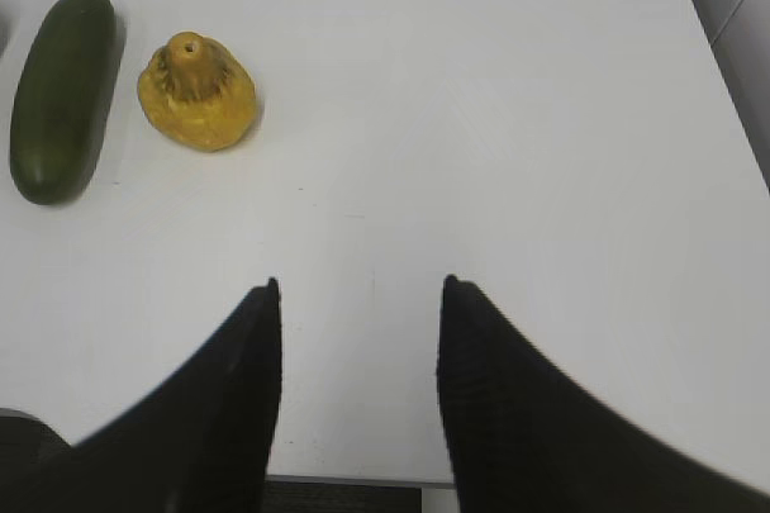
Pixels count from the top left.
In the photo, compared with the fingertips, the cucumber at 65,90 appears higher.
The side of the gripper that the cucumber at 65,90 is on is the left.
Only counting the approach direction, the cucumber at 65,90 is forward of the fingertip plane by 29.2 cm.
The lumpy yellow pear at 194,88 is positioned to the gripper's left.
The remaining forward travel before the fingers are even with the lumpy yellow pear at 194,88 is 26.3 cm.
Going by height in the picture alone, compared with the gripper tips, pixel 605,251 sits higher.
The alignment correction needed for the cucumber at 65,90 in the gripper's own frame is 18.1 cm left and 2.9 cm down.
